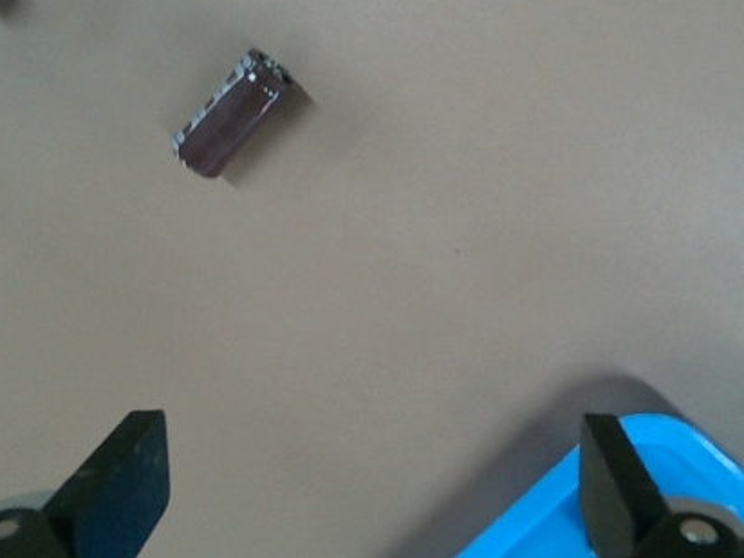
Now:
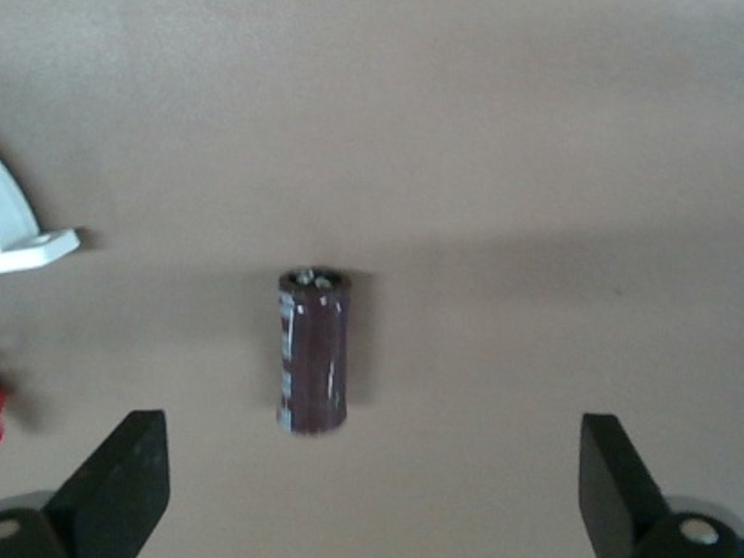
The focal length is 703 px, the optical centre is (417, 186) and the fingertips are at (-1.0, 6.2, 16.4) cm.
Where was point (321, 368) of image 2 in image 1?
[233, 129]
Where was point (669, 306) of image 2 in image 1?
[481, 290]
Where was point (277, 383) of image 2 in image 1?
[192, 113]
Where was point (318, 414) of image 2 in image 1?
[202, 156]
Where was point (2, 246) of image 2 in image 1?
out of view
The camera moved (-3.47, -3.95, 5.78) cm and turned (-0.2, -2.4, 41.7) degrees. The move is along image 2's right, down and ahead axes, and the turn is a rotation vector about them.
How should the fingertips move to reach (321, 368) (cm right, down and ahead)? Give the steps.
Same point in image 1: (233, 129)
Lens distortion: small
Corrected for the turn = (233, 129) rotated by (0.2, 2.4, -41.7) degrees = (269, 253)
Shift in y = 253 - 368 = -115 px
Pixels from centre = 253 - 186 = 67 px
Depth = (focal length * move down - pixels from centre * move ahead) / shift = (703 * (-3.95) - 67 * 5.78) / (-115) = (-2776.85 - 387.26) / (-115) = -3164.11 / (-115) = 27.5 cm
Right of the camera = (x - centre x) * depth / focal length = (321 - 417) * 27.5 / 703 = -3.8 cm
Down from the camera = (y - centre y) * depth / focal length = (368 - 186) * 27.5 / 703 = 7.1 cm
Offset = (right, down, depth) - fingertips = (-3.8, 7.1, 27.5) - (-1.0, 6.2, 16.4) = (-2.8, 0.9, 11.1) cm
Between the fingers? no
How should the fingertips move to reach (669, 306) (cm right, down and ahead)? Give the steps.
Same point in image 1: (481, 290)
Lens distortion: small
Corrected for the turn = (481, 290) rotated by (0.2, 2.4, -41.7) degrees = (561, 209)
Shift in x = 561 - 669 = -108 px
Pixels from centre = 561 - 417 = 144 px
Depth = (focal length * move right - pixels from centre * move ahead) / shift = (703 * (-3.47) - 144 * 5.78) / (-108) = (-2439.41 - 832.32) / (-108) = -3271.73 / (-108) = 30.3 cm
Right of the camera = (x - centre x) * depth / focal length = (669 - 417) * 30.3 / 703 = 10.9 cm
Down from the camera = (y - centre y) * depth / focal length = (306 - 186) * 30.3 / 703 = 5.2 cm
Offset = (right, down, depth) - fingertips = (10.9, 5.2, 30.3) - (-1.0, 6.2, 16.4) = (11.9, -1.0, 13.9) cm
Between the fingers? no
